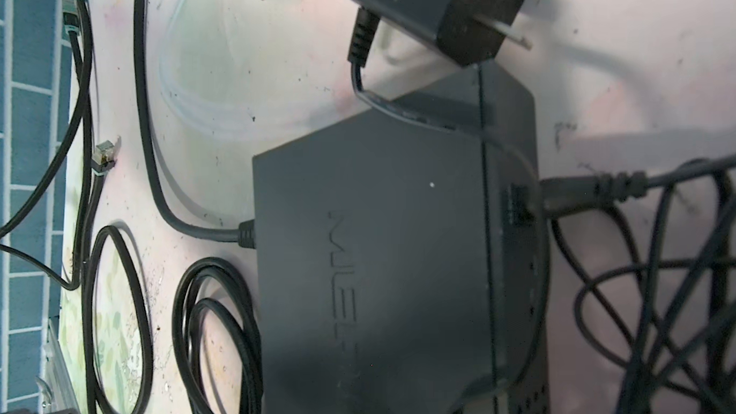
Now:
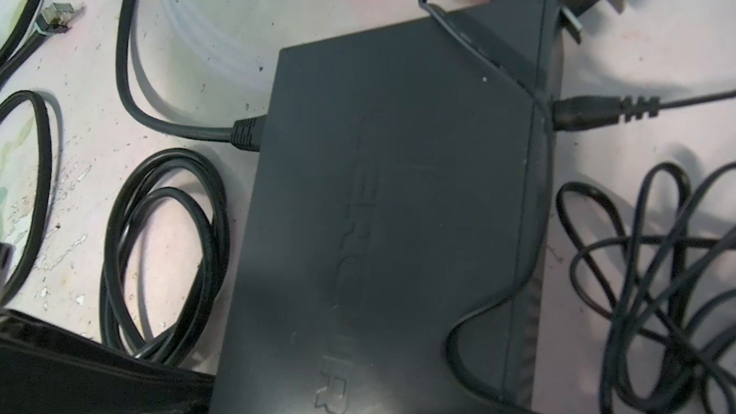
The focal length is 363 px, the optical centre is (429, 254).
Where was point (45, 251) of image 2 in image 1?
[156, 352]
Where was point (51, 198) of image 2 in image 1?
[146, 307]
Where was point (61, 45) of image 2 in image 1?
[115, 177]
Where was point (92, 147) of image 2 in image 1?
[159, 252]
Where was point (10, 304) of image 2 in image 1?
[149, 405]
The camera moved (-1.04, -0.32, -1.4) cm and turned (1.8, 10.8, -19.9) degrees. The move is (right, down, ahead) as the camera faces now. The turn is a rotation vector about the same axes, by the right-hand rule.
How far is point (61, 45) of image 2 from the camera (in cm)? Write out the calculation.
Match in image 1: (115, 177)
Lens distortion: small, but non-square pixels can throw off triangulation
Estimated depth ≈ 29.1 cm
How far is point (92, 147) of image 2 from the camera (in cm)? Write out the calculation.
Match in image 1: (159, 252)
Lens distortion: small
With the camera's turn undone = (159, 252) rotated by (-1.8, -10.8, 19.9) degrees = (56, 143)
Shift in x = 56 - 92 = -36 px
Pixels from centre = 56 - 429 = -373 px
Depth = (focal length * move right - pixels from centre * move ahead) / shift = (363 * (-1.04) - (-373) * (-1.4)) / (-36) = (-377.52 - 522.2) / (-36) = -899.72 / (-36) = 25.0 cm
